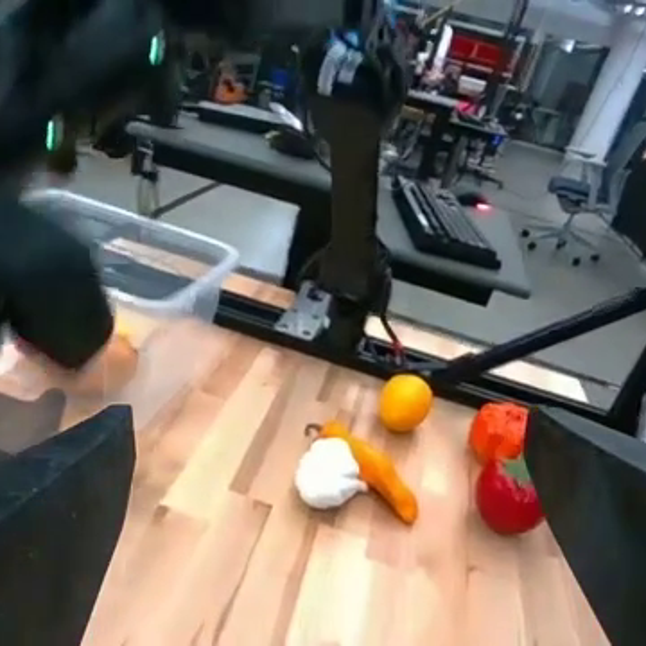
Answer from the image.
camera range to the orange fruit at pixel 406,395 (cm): 63.9
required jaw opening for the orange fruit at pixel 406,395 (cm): 5.8
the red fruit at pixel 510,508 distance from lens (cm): 52.0
